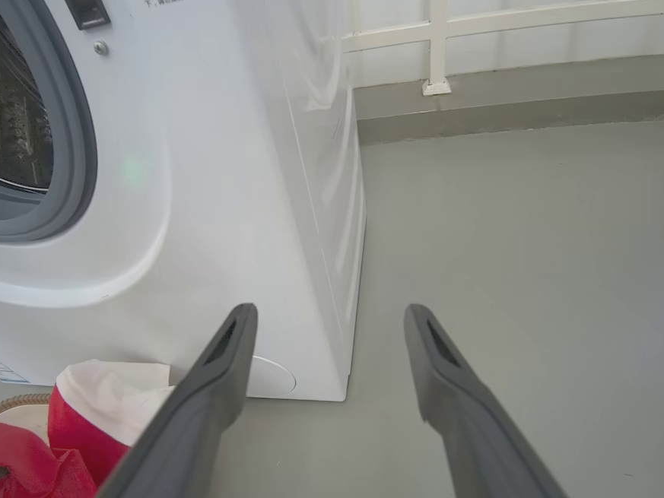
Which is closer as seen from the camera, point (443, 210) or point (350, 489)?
point (350, 489)

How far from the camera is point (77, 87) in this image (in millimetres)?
226

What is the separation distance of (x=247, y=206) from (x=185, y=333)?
184 millimetres

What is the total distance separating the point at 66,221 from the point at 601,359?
57.6cm

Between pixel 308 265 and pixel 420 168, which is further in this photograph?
pixel 420 168

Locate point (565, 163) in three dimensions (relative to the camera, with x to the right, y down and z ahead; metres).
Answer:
(0.466, -0.172, 0.761)

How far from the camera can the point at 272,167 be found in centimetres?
22.7

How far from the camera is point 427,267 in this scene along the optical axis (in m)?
0.598

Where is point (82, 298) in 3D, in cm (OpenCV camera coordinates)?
(-24.8, 4.9, 35.5)

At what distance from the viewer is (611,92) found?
0.834 m

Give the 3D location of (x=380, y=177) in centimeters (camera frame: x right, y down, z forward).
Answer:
(10.2, -15.3, 81.1)

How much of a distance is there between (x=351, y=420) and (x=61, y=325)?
13.28 inches

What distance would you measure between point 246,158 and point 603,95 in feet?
3.096

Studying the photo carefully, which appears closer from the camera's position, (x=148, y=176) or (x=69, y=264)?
(x=148, y=176)

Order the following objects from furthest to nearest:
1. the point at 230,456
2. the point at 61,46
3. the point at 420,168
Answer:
the point at 420,168 → the point at 230,456 → the point at 61,46

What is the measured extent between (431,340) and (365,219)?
2.045 ft

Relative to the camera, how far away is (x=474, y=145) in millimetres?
855

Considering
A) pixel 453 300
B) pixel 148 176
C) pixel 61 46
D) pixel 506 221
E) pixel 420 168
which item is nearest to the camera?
pixel 61 46

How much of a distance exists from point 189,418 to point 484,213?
2.260 feet

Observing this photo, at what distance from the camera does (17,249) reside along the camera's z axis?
33.9 cm

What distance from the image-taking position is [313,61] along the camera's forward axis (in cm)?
31.1

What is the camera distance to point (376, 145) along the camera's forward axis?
35.27 inches

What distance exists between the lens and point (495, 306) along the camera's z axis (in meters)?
0.520
